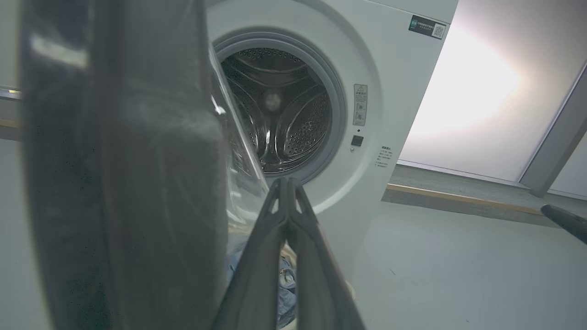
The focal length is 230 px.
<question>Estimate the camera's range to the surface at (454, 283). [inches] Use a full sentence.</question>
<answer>Looking through the camera, the surface at (454, 283) is about 31.1 in away.</answer>
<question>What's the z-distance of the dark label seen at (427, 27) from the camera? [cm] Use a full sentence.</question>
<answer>In camera coordinates, the dark label seen at (427, 27) has a depth of 38.4 cm.</answer>
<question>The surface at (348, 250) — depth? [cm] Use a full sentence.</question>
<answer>The estimated depth of the surface at (348, 250) from the camera is 57.9 cm.</answer>
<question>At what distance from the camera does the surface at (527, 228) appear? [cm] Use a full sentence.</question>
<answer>In this image, the depth of the surface at (527, 228) is roughly 124.7 cm.</answer>
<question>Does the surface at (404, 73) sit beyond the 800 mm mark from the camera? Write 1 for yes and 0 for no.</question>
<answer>0</answer>
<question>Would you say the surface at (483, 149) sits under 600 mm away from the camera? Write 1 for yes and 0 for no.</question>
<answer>0</answer>
